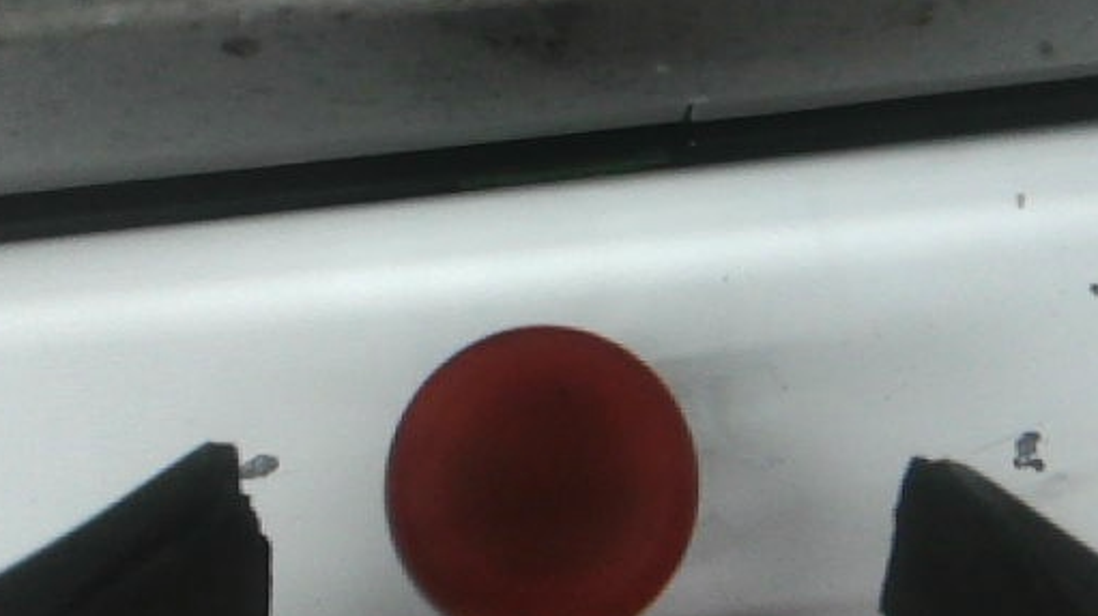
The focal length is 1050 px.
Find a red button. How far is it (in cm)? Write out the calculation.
Location: (542, 468)
Edges: (387, 488), (697, 488)
Size in the image = 697 - 387 = 310 px
Actual size ≈ 3.8 cm
Distance = focal length · actual size / size in the image = 1050 · 3.8 / 310 = 12.9 cm
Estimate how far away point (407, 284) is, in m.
0.210
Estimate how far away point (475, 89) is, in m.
0.148
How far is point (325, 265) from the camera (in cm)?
21.0
